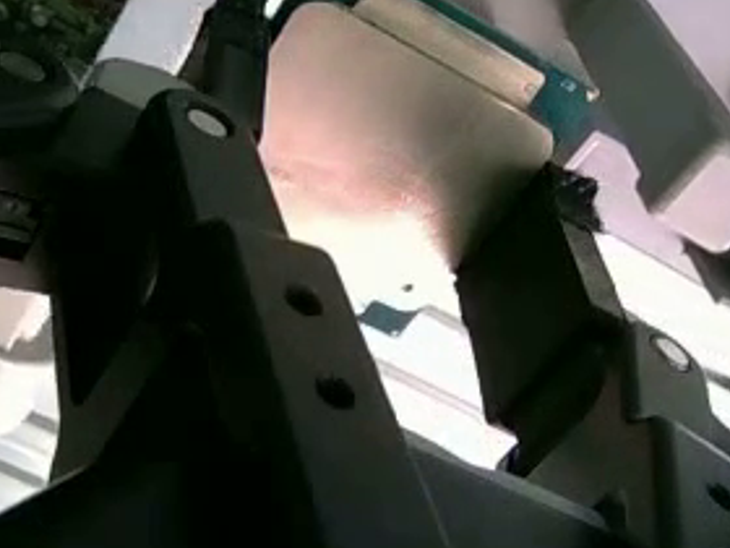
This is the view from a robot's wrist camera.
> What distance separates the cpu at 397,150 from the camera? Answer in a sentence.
The distance between the lens and the cpu at 397,150 is 14.4 cm.
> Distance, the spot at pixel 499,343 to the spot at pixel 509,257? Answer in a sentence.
The direct distance between the spot at pixel 499,343 and the spot at pixel 509,257 works out to 1.2 cm.
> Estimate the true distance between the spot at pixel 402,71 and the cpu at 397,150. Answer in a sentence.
The distance of the spot at pixel 402,71 from the cpu at 397,150 is about 1.1 cm.
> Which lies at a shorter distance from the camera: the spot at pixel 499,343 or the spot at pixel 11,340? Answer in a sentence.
Between the spot at pixel 499,343 and the spot at pixel 11,340, the one that comes first in depth is the spot at pixel 499,343.
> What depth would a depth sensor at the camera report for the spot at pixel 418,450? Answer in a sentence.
Measured from the camera, the spot at pixel 418,450 is 8.7 cm away.
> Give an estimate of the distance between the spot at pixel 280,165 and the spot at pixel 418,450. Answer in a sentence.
A string stretched from the spot at pixel 280,165 to the spot at pixel 418,450 would measure 6.4 cm.
